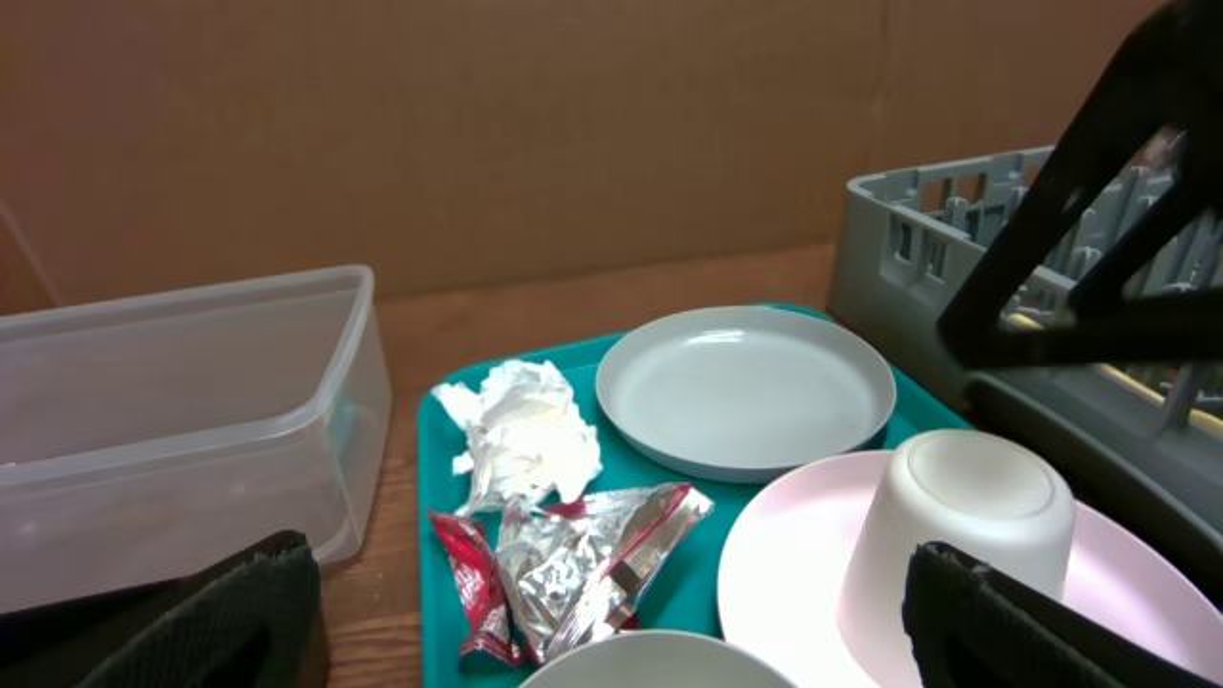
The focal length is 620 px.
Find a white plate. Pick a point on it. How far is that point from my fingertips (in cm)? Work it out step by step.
Where the fingertips would meet: at (608, 566), depth ~ 9.5 cm
White plate: at (746, 390), depth ~ 41.9 cm
Ahead = object depth - fingertip depth = 41.9 - 9.5 = 32.4 cm
Right of the fingertips ~ 8.9 cm
Down from the fingertips ~ -0.4 cm
Straight-line distance = sqrt(ahead**2 + right**2 + down**2) = sqrt(32.4**2 + 8.9**2 + (-0.4)**2) = 33.6 cm
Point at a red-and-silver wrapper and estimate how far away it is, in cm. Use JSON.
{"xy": [583, 551], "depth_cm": 27.5}
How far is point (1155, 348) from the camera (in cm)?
12.2
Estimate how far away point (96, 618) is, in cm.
25.9
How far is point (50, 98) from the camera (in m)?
0.502
